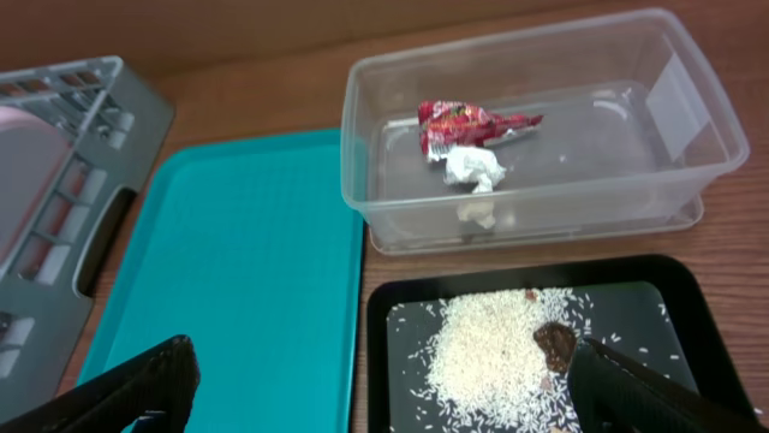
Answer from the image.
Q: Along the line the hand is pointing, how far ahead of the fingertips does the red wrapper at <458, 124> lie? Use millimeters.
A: 364 millimeters.
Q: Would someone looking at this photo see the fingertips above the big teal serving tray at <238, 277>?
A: Nope.
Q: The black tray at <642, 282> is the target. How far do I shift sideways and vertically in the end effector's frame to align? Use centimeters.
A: Right: 23.2 centimeters / down: 12.7 centimeters.
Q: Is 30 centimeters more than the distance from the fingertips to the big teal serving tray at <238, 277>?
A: Nope.
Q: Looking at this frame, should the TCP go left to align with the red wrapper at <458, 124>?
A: Nope.
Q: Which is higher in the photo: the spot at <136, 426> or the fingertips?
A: The fingertips.
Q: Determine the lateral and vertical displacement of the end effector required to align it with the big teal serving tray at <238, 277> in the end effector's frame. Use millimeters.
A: Left: 165 millimeters / down: 178 millimeters.
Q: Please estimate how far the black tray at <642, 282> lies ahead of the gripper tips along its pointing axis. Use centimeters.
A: 22.0 centimeters.
